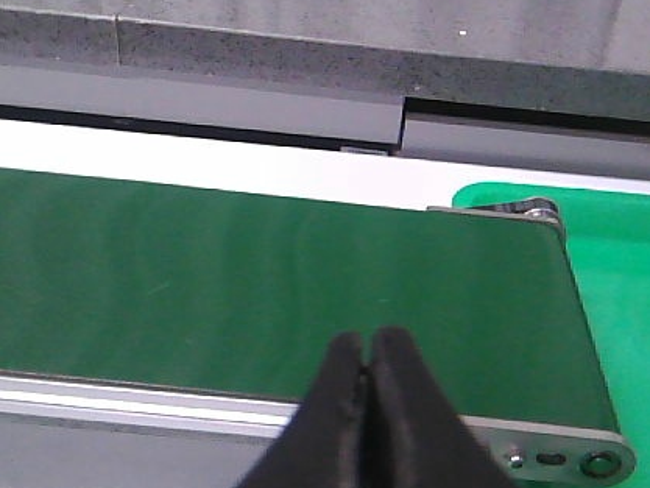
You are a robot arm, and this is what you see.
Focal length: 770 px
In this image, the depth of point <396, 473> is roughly 8 centimetres.
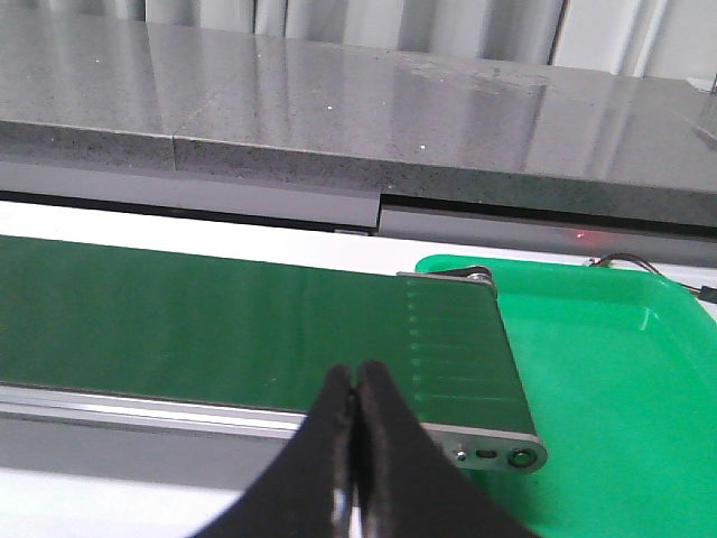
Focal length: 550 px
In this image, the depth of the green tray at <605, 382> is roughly 45 centimetres.
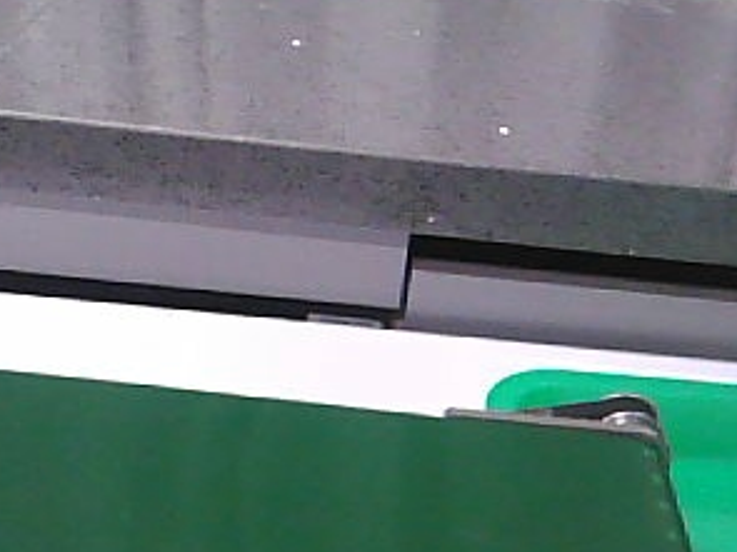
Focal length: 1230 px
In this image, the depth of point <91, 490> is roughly 38 centimetres.
